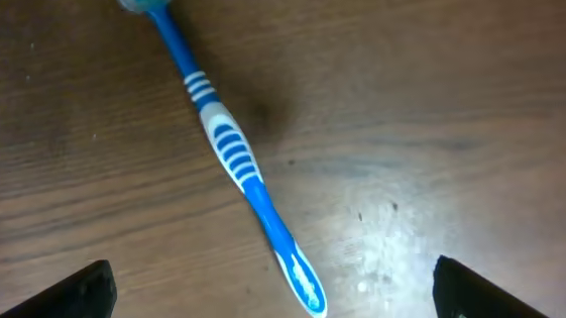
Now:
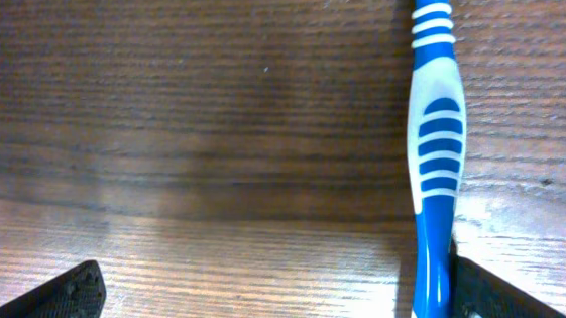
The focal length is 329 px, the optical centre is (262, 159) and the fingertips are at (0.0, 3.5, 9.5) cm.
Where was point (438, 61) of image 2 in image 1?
[210, 104]
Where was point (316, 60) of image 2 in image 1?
[126, 122]
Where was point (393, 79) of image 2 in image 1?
[181, 123]
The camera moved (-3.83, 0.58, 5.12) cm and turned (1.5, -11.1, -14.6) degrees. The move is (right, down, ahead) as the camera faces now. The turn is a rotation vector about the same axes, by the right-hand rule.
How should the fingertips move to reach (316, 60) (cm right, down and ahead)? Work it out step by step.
Same point in image 1: (126, 122)
Lens distortion: small
Without the rotation = (126, 122) rotated by (-1.5, 11.1, 14.6) degrees = (207, 109)
Parallax in x = 207 - 316 = -109 px
Pixels from centre = 207 - 262 = -55 px
Depth = (focal length · move right - pixels from centre · move ahead) / parallax = (329 · (-3.83) - (-55) · 5.12) / (-109) = (-1260.07 - (-281.6)) / (-109) = -978.47 / (-109) = 9.0 cm
Right of the camera = (x - centre x) · depth / focal length = (316 - 262) · 9.0 / 329 = 1.5 cm
Down from the camera = (y - centre y) · depth / focal length = (60 - 159) · 9.0 / 329 = -2.7 cm
From the fingertips = (right, down, depth) - fingertips = (1.5, -2.7, 9.0) - (0.0, 3.5, 9.5) = (1.5, -6.2, -0.5) cm
Between the fingers? no
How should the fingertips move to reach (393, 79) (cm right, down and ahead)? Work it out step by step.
Same point in image 1: (181, 123)
Lens distortion: small
Without the rotation = (181, 123) rotated by (-1.5, 11.1, 14.6) degrees = (256, 122)
Parallax in x = 256 - 393 = -137 px
Pixels from centre = 256 - 262 = -6 px
Depth = (focal length · move right - pixels from centre · move ahead) / parallax = (329 · (-3.83) - (-6) · 5.12) / (-137) = (-1260.07 - (-30.72)) / (-137) = -1229.35 / (-137) = 9.0 cm
Right of the camera = (x - centre x) · depth / focal length = (393 - 262) · 9.0 / 329 = 3.6 cm
Down from the camera = (y - centre y) · depth / focal length = (79 - 159) · 9.0 / 329 = -2.2 cm
From the fingertips = (right, down, depth) - fingertips = (3.6, -2.2, 9.0) - (0.0, 3.5, 9.5) = (3.6, -5.7, -0.5) cm
Between the fingers? no
